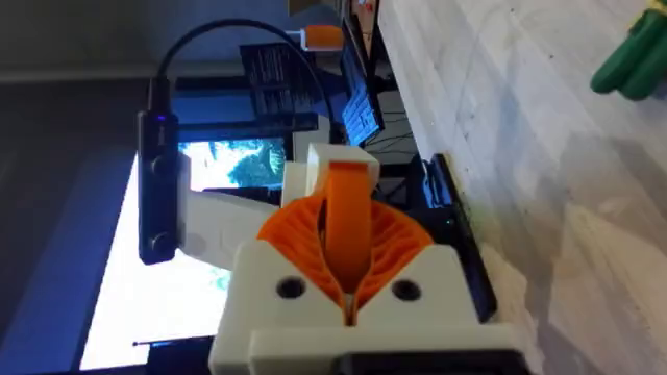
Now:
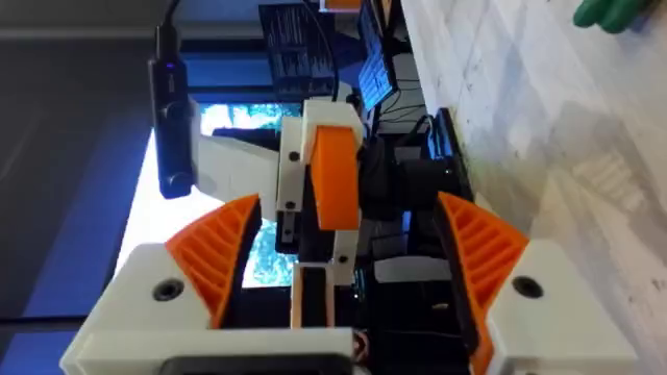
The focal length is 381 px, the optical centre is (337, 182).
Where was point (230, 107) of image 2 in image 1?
[211, 142]
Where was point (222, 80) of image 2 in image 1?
[203, 117]
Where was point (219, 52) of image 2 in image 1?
[199, 89]
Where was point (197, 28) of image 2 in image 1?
[177, 67]
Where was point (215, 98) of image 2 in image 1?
[195, 135]
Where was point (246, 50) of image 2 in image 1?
[227, 87]
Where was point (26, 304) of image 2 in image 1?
out of view
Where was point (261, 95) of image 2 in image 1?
[243, 130]
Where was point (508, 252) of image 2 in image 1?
on the gripper
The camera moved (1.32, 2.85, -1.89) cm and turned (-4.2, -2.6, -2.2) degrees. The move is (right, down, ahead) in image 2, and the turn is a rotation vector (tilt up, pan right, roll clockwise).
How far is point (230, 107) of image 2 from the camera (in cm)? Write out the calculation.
In image 1: (211, 142)
Lens distortion: small
With the camera's turn undone = (211, 142) rotated by (4.2, 2.6, 2.2) degrees = (231, 110)
Parallax in y = 110 − 107 = 3 px, too small to triangulate
Depth by eye ≈ 236.7 cm
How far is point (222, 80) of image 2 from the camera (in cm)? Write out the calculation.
In image 1: (203, 117)
Lens distortion: small
With the camera's turn undone = (203, 117) rotated by (4.2, 2.6, 2.2) degrees = (223, 84)
Parallax in y = 84 − 80 = 4 px, too small to triangulate
Depth by eye ≈ 228.7 cm
